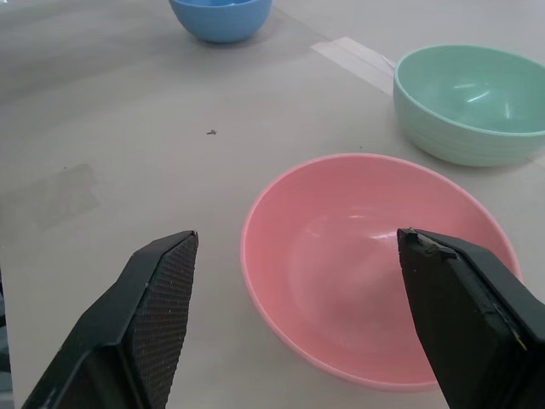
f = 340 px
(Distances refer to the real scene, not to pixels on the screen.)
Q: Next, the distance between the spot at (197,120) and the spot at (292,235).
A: 161 millimeters
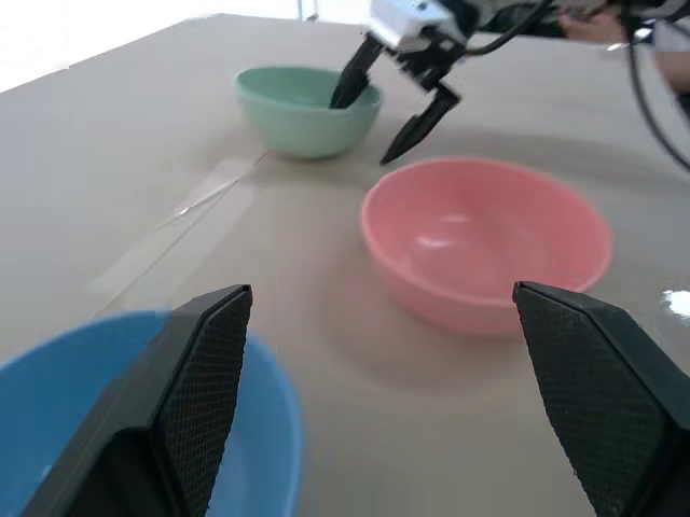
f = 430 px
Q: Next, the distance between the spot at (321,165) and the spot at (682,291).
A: 294 millimeters
